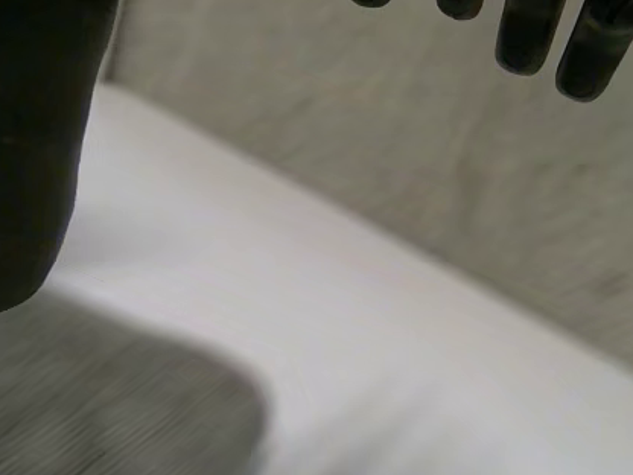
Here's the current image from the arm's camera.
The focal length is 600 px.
Measured from the camera, the spot at pixel (578,353) is 60.0cm away.
Measured from the camera, the spot at pixel (626,117) is 57.1cm away.
Measured from the camera, the spot at pixel (352,127) is 73.5cm away.
Measured from the camera, the spot at pixel (410,51) is 68.3cm away.
Measured from the camera, the spot at pixel (543,180) is 62.1cm away.
Measured from the camera, the spot at pixel (490,392) is 47.0cm away.
The estimated distance from the spot at pixel (543,180) to the spot at pixel (578,353) is 18.2cm.
